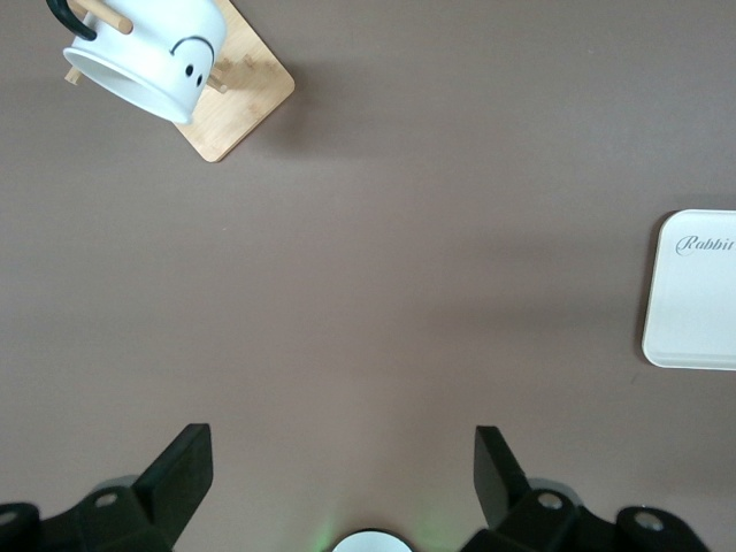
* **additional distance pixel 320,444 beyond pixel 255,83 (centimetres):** 10.9
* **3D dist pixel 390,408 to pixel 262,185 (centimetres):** 37.4
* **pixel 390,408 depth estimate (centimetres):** 67.1
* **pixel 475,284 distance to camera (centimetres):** 62.7
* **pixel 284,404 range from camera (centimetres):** 67.9
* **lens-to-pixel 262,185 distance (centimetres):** 61.6
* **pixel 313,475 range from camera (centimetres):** 70.1
